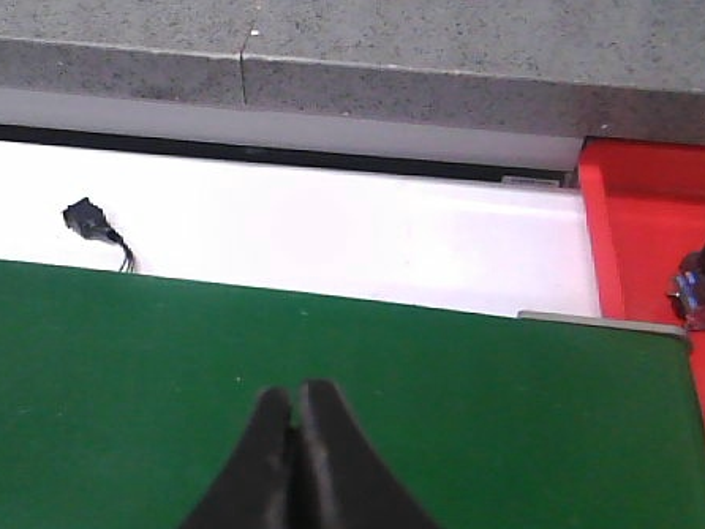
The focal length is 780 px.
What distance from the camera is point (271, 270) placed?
49.1 cm

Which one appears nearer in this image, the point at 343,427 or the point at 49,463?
the point at 343,427

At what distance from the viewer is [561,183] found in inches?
21.80

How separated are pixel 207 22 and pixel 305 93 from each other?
0.084 meters

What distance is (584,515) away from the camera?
32.1 cm

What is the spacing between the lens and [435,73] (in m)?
0.476

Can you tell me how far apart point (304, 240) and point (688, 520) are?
27.1 cm

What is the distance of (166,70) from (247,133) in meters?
0.078

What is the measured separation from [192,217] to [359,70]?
14.8 centimetres

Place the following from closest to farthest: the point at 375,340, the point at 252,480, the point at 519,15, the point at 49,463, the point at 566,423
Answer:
the point at 252,480
the point at 49,463
the point at 566,423
the point at 375,340
the point at 519,15

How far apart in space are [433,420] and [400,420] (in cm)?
1.4

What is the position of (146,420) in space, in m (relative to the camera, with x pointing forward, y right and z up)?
(0.338, -0.090, -0.068)

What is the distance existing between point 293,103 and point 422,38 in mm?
93

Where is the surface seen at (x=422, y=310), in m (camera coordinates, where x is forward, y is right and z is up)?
(0.383, 0.034, -0.022)

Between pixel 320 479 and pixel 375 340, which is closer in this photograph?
pixel 320 479

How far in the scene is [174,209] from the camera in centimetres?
52.3

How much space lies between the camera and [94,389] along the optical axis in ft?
1.136

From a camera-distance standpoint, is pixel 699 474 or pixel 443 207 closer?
pixel 699 474

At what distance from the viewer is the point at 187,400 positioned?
0.345 m

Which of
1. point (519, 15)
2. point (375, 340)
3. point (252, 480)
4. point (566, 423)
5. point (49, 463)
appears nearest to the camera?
point (252, 480)

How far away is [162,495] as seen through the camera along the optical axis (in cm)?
31.6

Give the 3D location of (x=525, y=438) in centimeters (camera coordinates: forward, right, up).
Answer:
(34.2, 7.3, -7.3)

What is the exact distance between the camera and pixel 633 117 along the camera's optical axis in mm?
486
